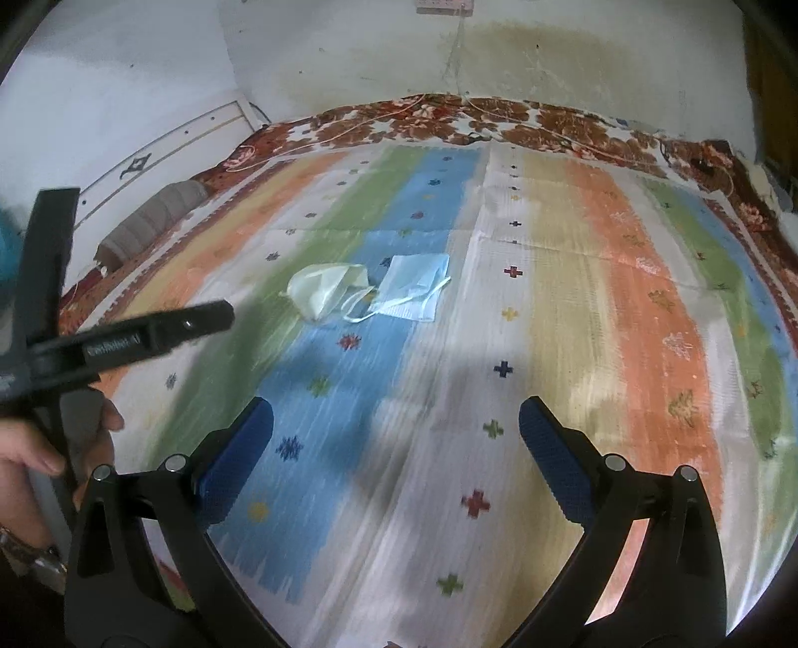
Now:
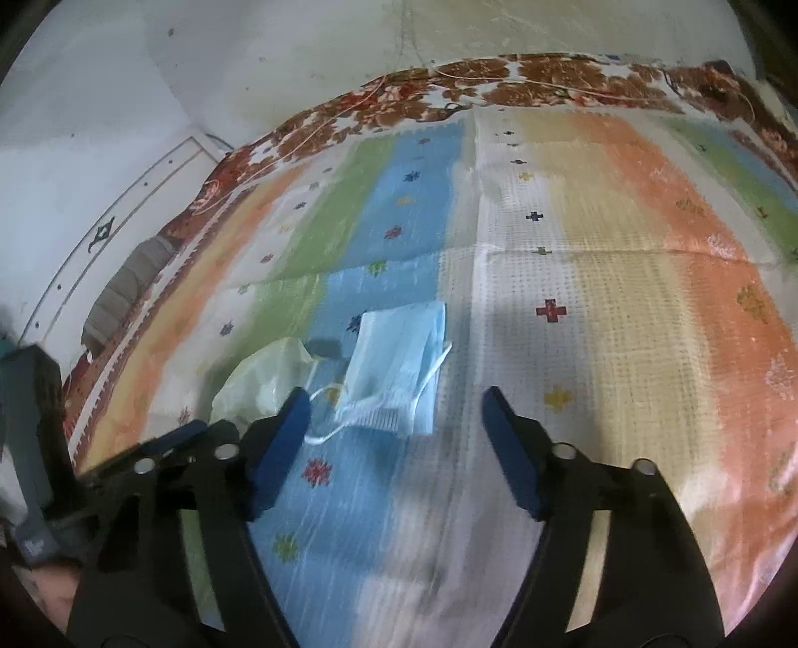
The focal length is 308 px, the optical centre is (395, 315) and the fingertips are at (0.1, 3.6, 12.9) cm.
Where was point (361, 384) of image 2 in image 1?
[390, 291]
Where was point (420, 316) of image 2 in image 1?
[433, 260]
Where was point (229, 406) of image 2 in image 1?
[293, 296]
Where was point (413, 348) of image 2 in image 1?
[426, 275]
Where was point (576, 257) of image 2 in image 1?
[535, 249]
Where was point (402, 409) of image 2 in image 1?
[416, 305]
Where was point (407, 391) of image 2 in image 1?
[420, 296]
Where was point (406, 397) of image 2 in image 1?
[419, 299]
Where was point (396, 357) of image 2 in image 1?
[414, 279]
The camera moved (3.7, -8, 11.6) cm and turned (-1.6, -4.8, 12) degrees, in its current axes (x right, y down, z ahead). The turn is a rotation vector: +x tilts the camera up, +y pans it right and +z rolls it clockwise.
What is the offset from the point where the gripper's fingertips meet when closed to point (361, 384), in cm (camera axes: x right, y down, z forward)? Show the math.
Same point in image 1: (390, 291)
Lens distortion: small
Corrected for the turn = (390, 291) rotated by (1.6, 4.8, -12) degrees = (410, 281)
Parallax in y = 281 - 384 = -103 px
Pixels from centre = 281 - 315 = -34 px
Depth = (focal length · move down - pixels from centre · move ahead) / parallax = (308 · (-8) - (-34) · 11.6) / (-103) = (-2464 - (-394.4)) / (-103) = -2069.6 / (-103) = 20.1 cm
Right of the camera = (x - centre x) · depth / focal length = (361 - 395) · 20.1 / 308 = -2.2 cm
Down from the camera = (y - centre y) · depth / focal length = (384 - 315) · 20.1 / 308 = 4.5 cm
From the fingertips = (right, down, depth) - fingertips = (-2.2, 4.5, 20.1) - (0.1, 3.6, 12.9) = (-2.3, 0.9, 7.2) cm
Would the fingertips close on that exact spot? no
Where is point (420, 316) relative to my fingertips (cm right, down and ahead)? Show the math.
Same point in image 1: (433, 260)
Lens distortion: small
Corrected for the turn = (433, 260) rotated by (1.6, 4.8, -12) degrees = (446, 241)
Parallax in y = 241 - 316 = -75 px
Pixels from centre = 241 - 315 = -74 px
Depth = (focal length · move down - pixels from centre · move ahead) / parallax = (308 · (-8) - (-74) · 11.6) / (-75) = (-2464 - (-858.4)) / (-75) = -1605.6 / (-75) = 21.4 cm
Right of the camera = (x - centre x) · depth / focal length = (420 - 395) · 21.4 / 308 = 1.7 cm
Down from the camera = (y - centre y) · depth / focal length = (316 - 315) · 21.4 / 308 = 0.1 cm
From the fingertips = (right, down, depth) - fingertips = (1.7, 0.1, 21.4) - (0.1, 3.6, 12.9) = (1.6, -3.5, 8.5) cm
Would the fingertips close on that exact spot? no
